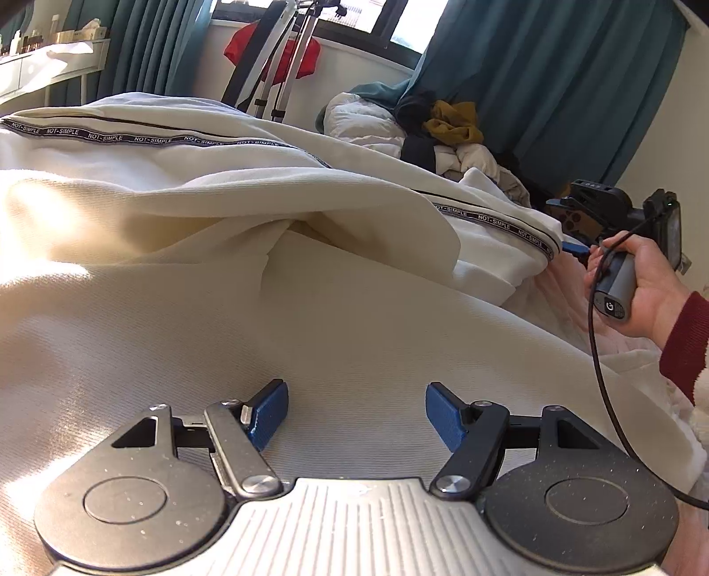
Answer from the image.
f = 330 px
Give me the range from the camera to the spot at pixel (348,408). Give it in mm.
166
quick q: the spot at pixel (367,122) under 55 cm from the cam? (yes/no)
no
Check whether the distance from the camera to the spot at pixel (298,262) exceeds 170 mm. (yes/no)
yes
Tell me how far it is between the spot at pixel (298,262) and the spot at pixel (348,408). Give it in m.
0.103
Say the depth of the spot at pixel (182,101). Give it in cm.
37.6
